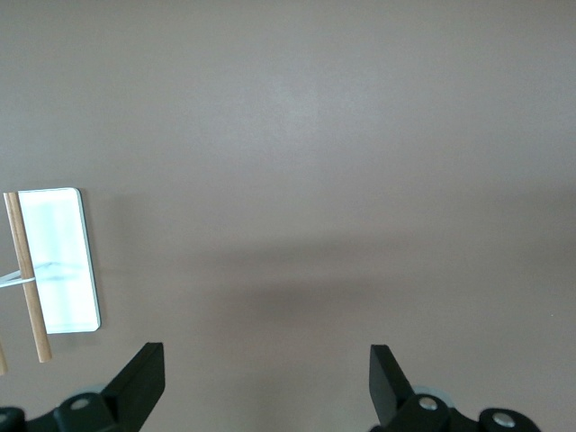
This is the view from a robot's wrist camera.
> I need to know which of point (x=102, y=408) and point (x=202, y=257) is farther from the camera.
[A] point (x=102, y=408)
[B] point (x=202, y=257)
[B] point (x=202, y=257)
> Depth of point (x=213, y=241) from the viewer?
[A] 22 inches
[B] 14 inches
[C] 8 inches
[A] 22 inches
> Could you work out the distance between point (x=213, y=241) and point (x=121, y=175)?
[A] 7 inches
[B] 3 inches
[A] 7 inches
